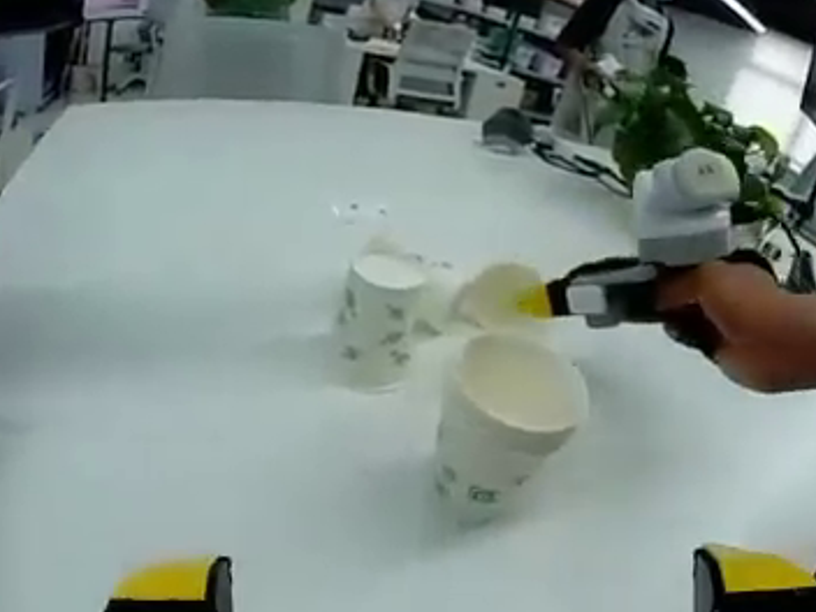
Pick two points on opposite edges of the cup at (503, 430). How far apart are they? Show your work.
Real size: about 6.1 cm
Edge pixels: (449, 386), (542, 463)
Size in the image = sqrt((542 - 449)^2 + (463 - 386)^2) = 121 px
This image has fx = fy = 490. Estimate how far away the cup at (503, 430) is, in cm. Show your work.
Distance = focal length * real size / size in the image = 490 * 6.1 / 121 = 24.7 cm
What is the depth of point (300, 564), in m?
0.235
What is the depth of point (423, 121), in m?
1.086
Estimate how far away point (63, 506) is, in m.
0.203
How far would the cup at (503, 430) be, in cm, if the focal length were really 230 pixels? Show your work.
Distance = focal length * real size / size in the image = 230 * 6.1 / 121 = 11.6 cm
